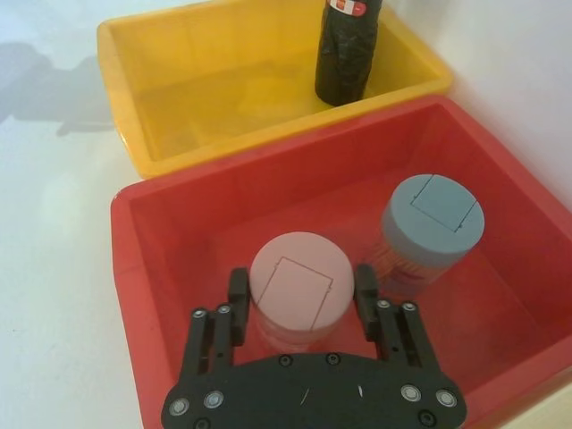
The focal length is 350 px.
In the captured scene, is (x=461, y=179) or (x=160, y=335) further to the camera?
(x=461, y=179)

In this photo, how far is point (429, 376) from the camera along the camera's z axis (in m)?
0.108

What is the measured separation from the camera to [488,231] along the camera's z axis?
9.43 inches

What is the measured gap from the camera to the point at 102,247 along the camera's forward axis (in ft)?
0.842

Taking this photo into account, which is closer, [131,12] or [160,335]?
[160,335]

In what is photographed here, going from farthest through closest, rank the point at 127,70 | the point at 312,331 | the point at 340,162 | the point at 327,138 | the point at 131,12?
1. the point at 131,12
2. the point at 127,70
3. the point at 340,162
4. the point at 327,138
5. the point at 312,331

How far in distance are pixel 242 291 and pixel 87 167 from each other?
215mm

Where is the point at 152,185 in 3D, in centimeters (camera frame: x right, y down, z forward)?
(-7.9, -1.7, 20.4)

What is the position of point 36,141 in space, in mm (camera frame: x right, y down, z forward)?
(-223, -64, 308)

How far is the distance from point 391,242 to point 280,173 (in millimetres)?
88

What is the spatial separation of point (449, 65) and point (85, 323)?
1.067ft

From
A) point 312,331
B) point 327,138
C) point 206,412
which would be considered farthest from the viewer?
point 327,138

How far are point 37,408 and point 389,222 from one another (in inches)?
9.12

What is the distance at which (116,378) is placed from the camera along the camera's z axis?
213mm

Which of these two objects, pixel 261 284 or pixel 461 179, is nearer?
pixel 261 284

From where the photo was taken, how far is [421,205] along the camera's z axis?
18.3cm

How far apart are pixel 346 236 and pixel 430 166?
8.7cm

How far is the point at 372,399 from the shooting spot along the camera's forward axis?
3.92 inches

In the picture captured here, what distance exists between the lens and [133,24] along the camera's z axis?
0.298 meters

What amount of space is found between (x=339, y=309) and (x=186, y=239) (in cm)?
13.3

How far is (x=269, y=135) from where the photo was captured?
0.739 feet

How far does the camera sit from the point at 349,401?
0.099 m

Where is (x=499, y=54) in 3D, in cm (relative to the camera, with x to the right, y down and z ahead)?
(14.2, -10.7, 23.2)
